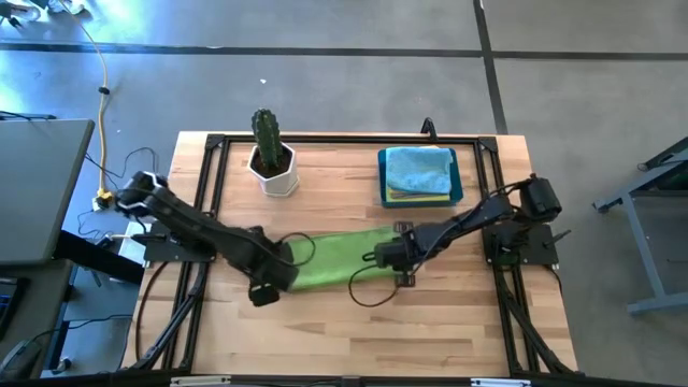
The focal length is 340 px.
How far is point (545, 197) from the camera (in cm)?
66.8
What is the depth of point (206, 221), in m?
0.644
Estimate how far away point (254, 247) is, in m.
0.647
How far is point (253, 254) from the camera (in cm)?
64.4
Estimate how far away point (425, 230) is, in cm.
77.8
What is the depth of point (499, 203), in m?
0.676
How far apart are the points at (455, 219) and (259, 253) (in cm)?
41.3
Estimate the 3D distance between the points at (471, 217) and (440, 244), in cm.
9.3
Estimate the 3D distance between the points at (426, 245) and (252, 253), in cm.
37.8
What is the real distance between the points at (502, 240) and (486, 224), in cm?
26.3
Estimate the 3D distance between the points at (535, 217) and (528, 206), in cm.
3.6
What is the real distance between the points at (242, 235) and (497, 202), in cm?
50.1
